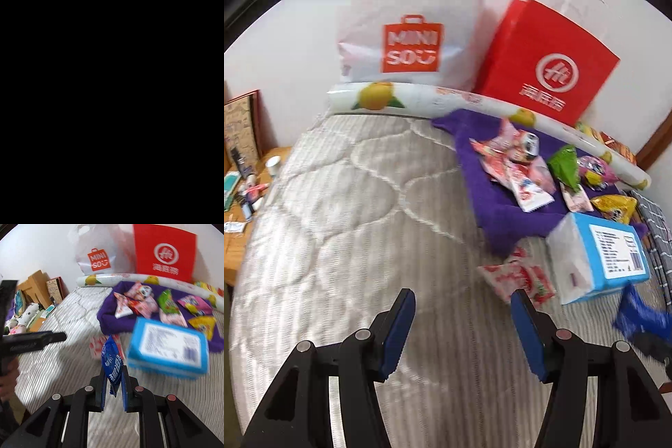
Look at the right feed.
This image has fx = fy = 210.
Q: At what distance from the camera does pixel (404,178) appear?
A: 24.5 cm from the camera.
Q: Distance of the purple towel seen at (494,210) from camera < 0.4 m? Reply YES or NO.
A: YES
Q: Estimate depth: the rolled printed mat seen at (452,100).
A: 29.3 cm from the camera.
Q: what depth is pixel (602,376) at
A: 5.0 cm, roughly.
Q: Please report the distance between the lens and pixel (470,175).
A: Approximately 21.5 cm.
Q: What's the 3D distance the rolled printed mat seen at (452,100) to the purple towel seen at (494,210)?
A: Estimated: 21.1 cm.
